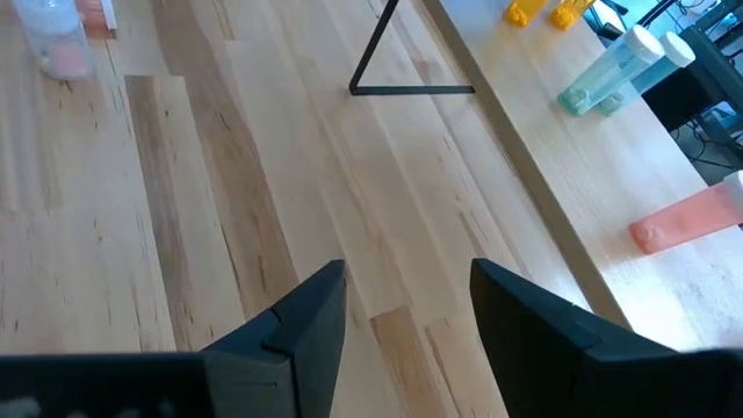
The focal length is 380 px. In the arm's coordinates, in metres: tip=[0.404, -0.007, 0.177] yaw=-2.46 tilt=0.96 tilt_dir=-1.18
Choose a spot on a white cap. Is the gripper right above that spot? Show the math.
White cap: at (679, 52)
Where the gripper would land: (293, 367)
Offset right in the image ≈ 0.200 m
Offset up in the image ≈ 0.179 m
Image right, in the arm's axes = (cos(yaw), sin(yaw)) = (cos(-2.46), sin(-2.46)) = (-0.777, -0.630)
Image up, in the arm's axes = (-sin(yaw), cos(yaw)) = (0.630, -0.777)
Move = offset right · image right + offset up · image up = 0.200 · (-0.777, -0.630) + 0.179 · (0.630, -0.777) = (-0.043, -0.265) m
Target = tip + move = (0.404, -0.007) + (-0.043, -0.265) = (0.361, -0.272) m
Length of the move = √((-0.043)² + (-0.265)²) = 0.268 m
Lined up (within 0.02 m)? 0.268 ≥ 0.02, so no
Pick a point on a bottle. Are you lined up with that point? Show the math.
Bottle: at (708, 213)
Where the gripper would land: (293, 367)
Offset right in the image ≈ 0.221 m
Offset up in the image ≈ 0.078 m
Image right, in the arm's axes = (cos(yaw), sin(yaw)) = (cos(-2.46), sin(-2.46)) = (-0.777, -0.630)
Image up, in the arm's axes = (-sin(yaw), cos(yaw)) = (0.630, -0.777)
Move = offset right · image right + offset up · image up = 0.221 · (-0.777, -0.630) + 0.078 · (0.630, -0.777) = (-0.123, -0.200) m
Target = tip + move = (0.404, -0.007) + (-0.123, -0.200) = (0.281, -0.207) m
Length of the move = √((-0.123)² + (-0.200)²) = 0.235 m
Lined up (within 0.02 m)? 0.235 ≥ 0.02, so no
